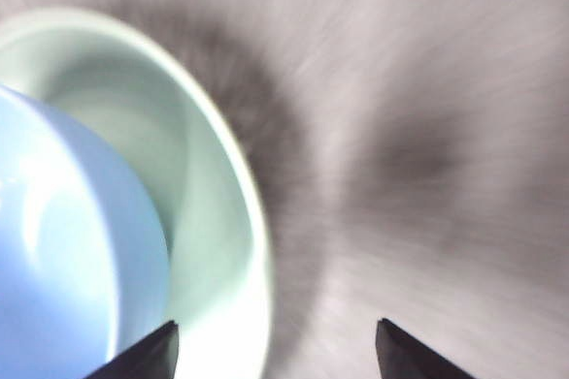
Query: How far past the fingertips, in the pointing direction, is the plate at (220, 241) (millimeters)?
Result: 52 millimeters
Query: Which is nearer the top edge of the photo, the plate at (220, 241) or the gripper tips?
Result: the plate at (220, 241)
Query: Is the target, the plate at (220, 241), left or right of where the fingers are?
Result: left
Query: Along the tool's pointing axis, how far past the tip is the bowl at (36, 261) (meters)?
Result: 0.08 meters
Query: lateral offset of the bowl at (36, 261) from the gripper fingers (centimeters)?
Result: left by 11 centimeters
